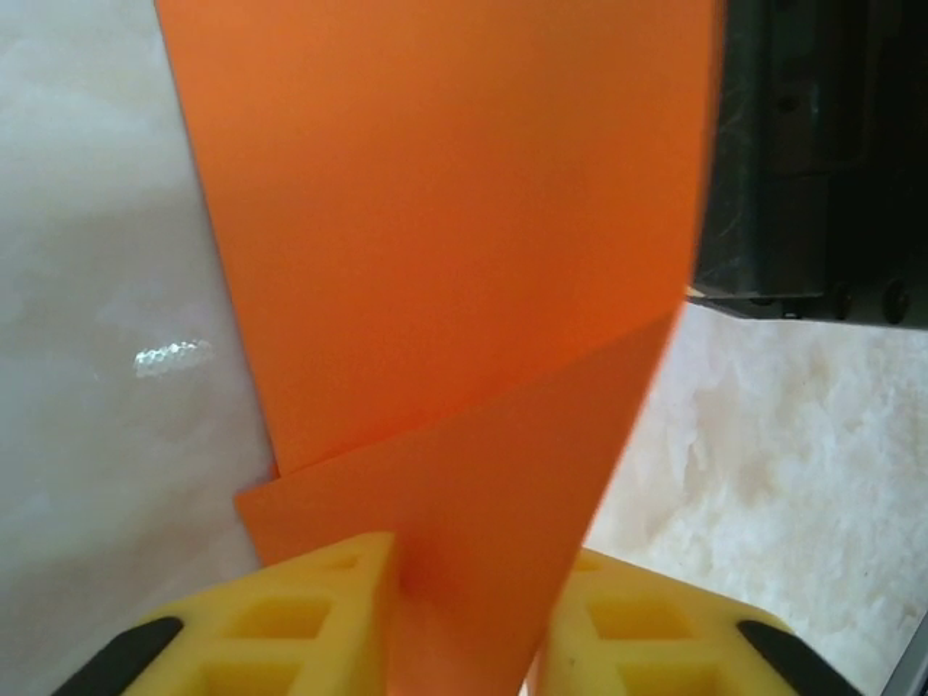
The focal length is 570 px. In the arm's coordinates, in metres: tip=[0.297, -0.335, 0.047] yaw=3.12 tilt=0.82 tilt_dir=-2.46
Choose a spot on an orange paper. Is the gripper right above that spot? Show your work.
Orange paper: at (453, 187)
Where the gripper would land: (364, 522)
Offset right in the picture ≈ -0.006 m (as if seen from straight overhead; perspective puts the point's pixel right of the landing spot)
Offset up in the picture ≈ 0.059 m
Picture right, in the arm's axes = (cos(yaw), sin(yaw)) = (cos(3.12), sin(3.12)) = (-1.000, 0.022)
Picture up, in the arm's axes = (-sin(yaw), cos(yaw)) = (-0.022, -1.000)
Move = offset right * picture right + offset up * picture up = -0.006 * (-1.000, 0.022) + 0.059 * (-0.022, -1.000) = (0.005, -0.059) m
Target = tip + move = (0.297, -0.335) + (0.005, -0.059) = (0.302, -0.394) m
Length of the move = sqrt(0.005^2 + (-0.059)^2) = 0.059 m
Lined up (within 0.02 m)? 0.059 >= 0.02, so no
